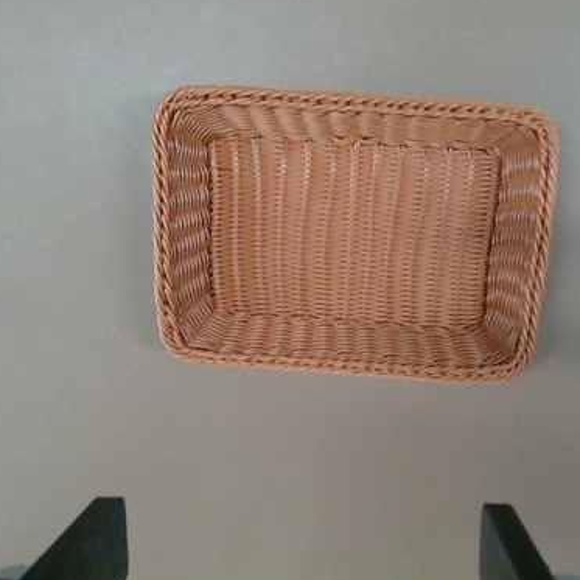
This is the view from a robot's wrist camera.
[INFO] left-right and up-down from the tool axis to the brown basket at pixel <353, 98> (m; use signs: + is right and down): 0.019, -0.206
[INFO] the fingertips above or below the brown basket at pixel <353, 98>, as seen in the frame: below
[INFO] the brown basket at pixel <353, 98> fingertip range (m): 0.410
